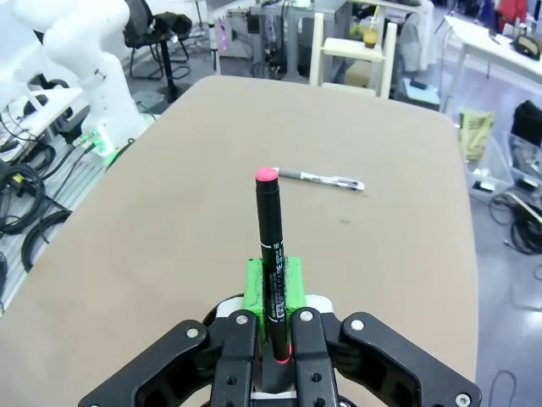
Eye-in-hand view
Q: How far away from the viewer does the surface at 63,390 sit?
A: That's 24.6 centimeters.
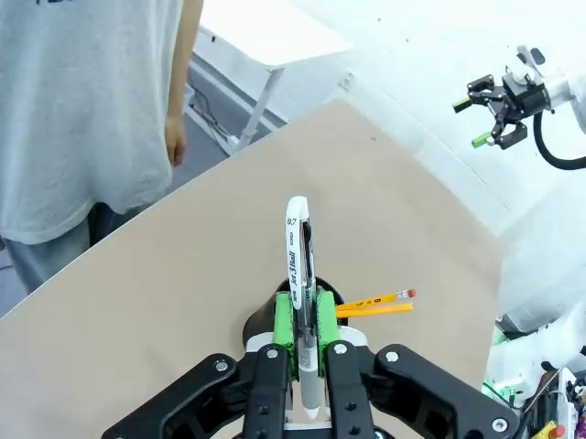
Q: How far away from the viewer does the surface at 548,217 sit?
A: That's 141.8 centimeters.
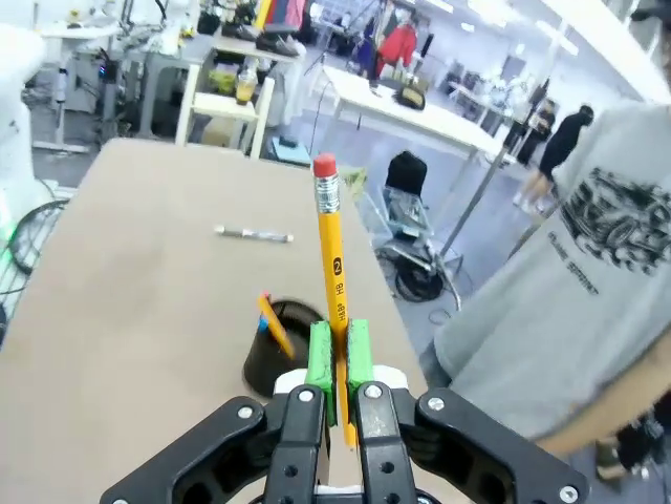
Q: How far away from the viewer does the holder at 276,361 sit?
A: That's 39.5 centimeters.
